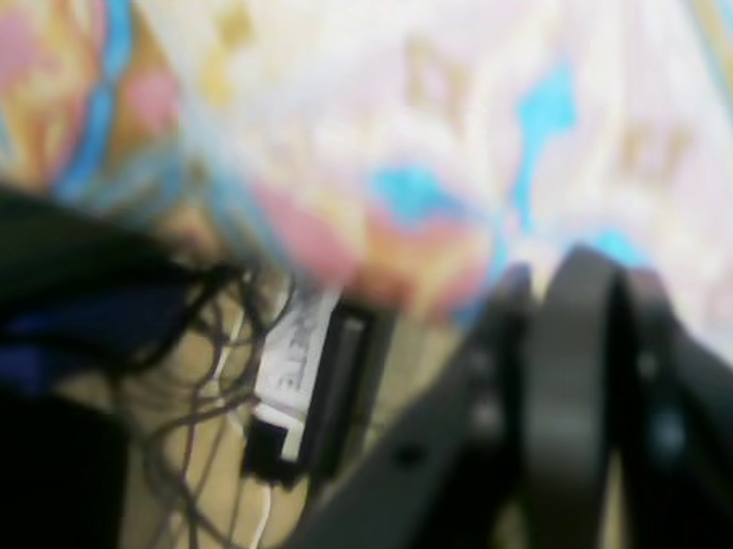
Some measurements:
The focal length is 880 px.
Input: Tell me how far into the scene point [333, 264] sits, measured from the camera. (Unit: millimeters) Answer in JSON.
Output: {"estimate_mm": 187}
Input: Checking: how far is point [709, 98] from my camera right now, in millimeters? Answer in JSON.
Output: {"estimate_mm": 160}
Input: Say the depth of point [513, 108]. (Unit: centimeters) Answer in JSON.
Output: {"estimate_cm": 17.1}
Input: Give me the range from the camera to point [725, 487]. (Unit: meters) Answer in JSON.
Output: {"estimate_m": 0.076}
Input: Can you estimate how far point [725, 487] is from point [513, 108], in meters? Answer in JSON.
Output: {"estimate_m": 0.109}
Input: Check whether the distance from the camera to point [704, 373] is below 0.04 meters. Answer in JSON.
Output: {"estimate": false}
